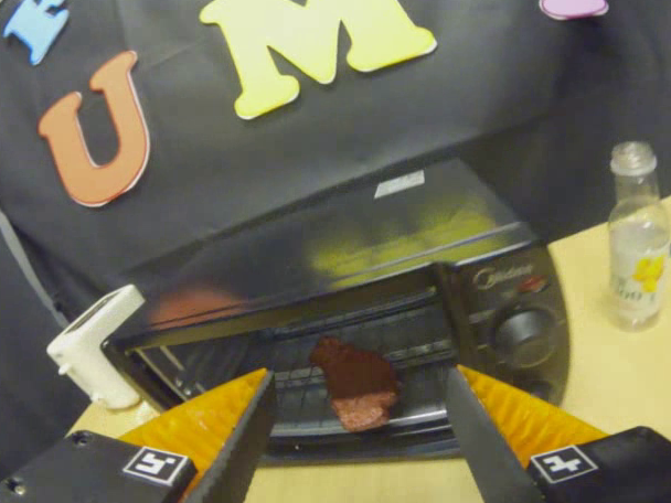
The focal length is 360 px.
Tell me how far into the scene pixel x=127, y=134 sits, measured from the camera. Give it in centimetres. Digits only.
57.9
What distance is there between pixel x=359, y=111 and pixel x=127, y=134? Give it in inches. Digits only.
18.1
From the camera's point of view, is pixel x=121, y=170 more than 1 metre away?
nope
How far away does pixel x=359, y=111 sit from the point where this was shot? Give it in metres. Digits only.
0.527
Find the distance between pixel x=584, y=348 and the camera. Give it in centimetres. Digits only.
27.9
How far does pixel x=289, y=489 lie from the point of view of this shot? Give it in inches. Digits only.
10.5
